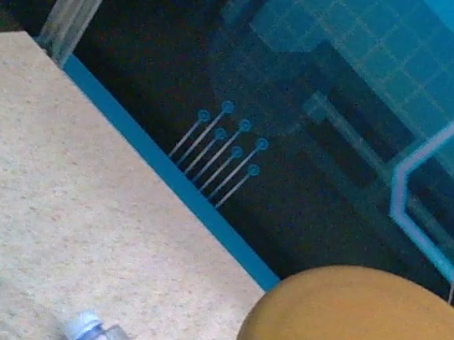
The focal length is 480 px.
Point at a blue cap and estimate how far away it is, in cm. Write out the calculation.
Position in the image: (80, 324)
Endpoints: (66, 335), (96, 314)
Apparent size = √((96 − 66)² + (335 − 314)²) = 37 px
Physical size ≈ 3.2 cm
Distance from the camera = focal length × physical size / apparent size = 480 × 3.2 / 37 = 41.5 cm
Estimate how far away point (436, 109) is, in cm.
59.1
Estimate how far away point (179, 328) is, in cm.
56.8
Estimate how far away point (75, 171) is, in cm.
60.8
